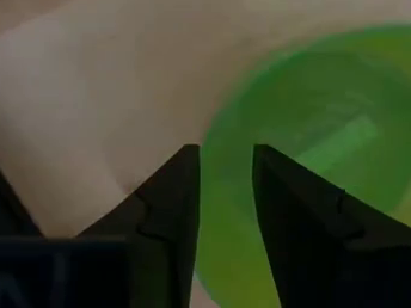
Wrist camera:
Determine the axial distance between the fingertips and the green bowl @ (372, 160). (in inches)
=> 1.7 in.
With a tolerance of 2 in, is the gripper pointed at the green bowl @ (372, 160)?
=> No.
